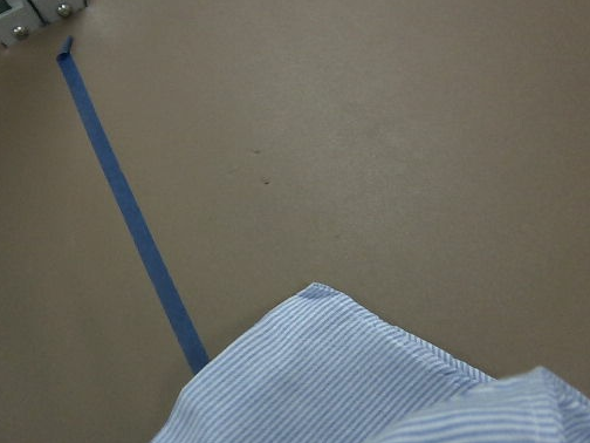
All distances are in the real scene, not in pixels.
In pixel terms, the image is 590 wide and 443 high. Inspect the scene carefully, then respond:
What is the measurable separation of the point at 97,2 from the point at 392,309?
0.293 meters

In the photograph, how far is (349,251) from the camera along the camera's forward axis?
272 mm

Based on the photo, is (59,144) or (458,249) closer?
(458,249)

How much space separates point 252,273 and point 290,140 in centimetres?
8.2

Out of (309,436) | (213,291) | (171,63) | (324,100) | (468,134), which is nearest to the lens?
(309,436)

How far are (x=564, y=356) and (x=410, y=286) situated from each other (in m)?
0.071

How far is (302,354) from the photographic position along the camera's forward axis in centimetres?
24.5

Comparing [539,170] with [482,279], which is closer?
[482,279]

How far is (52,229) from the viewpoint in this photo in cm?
29.9

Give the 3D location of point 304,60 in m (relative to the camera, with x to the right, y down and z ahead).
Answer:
(0.006, -0.097, 0.331)

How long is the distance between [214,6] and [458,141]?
0.606 feet

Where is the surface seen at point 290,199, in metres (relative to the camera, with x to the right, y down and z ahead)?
(-0.002, -0.012, 0.290)

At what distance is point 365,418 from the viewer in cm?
23.1

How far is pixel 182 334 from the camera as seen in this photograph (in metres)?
0.265

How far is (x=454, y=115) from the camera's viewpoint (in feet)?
0.984

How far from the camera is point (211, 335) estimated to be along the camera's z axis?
0.262 m

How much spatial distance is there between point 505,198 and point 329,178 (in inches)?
3.49

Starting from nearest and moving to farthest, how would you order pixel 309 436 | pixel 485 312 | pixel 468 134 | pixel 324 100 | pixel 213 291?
pixel 309 436 < pixel 485 312 < pixel 213 291 < pixel 468 134 < pixel 324 100

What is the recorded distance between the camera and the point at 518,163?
0.282m

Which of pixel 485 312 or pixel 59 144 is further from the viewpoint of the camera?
pixel 59 144

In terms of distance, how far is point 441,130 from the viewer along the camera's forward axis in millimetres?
297

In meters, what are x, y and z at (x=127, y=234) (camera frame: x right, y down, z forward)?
(-0.092, 0.007, 0.293)

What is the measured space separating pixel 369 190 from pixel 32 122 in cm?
21.7
